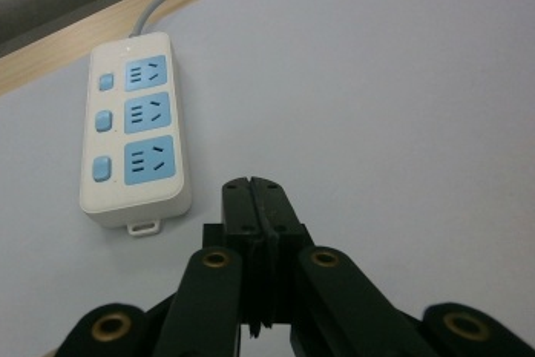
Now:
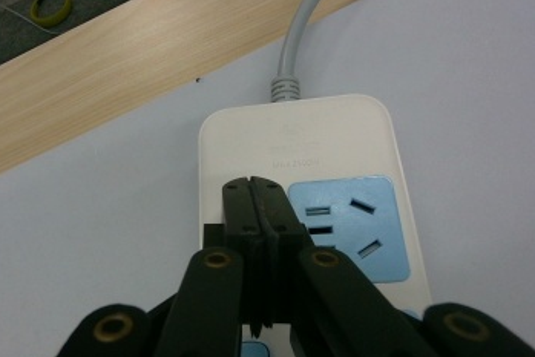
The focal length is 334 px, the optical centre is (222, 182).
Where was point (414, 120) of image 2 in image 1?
[200, 52]
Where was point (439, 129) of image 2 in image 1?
[210, 54]
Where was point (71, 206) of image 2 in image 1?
[33, 106]
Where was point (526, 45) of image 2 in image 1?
[251, 20]
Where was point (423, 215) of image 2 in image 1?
[199, 85]
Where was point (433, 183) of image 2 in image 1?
[205, 73]
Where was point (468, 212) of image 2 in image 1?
[218, 81]
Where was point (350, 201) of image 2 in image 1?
[149, 65]
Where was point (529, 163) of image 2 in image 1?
[245, 61]
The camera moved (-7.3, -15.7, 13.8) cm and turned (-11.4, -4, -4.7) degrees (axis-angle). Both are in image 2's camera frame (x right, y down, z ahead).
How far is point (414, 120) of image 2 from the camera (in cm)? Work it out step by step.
In image 1: (200, 52)
Lens distortion: small
Corrected for the turn = (200, 52) rotated by (11.4, 4, 4.7) degrees = (237, -32)
Shift in x = 237 - 414 = -177 px
Pixels from centre = 237 - 222 = 15 px
Depth = (focal length × move right - pixels from centre × move ahead) / shift = (334 × (-7.3) - 15 × 13.8) / (-177) = (-2438.2 - 207) / (-177) = -2645.2 / (-177) = 14.9 cm
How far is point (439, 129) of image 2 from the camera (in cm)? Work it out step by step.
In image 1: (210, 54)
Lens distortion: small
Corrected for the turn = (210, 54) rotated by (11.4, 4, 4.7) degrees = (248, -29)
Shift in x = 248 - 439 = -191 px
Pixels from centre = 248 - 222 = 26 px
Depth = (focal length × move right - pixels from centre × move ahead) / shift = (334 × (-7.3) - 26 × 13.8) / (-191) = (-2438.2 - 358.8) / (-191) = -2797 / (-191) = 14.6 cm
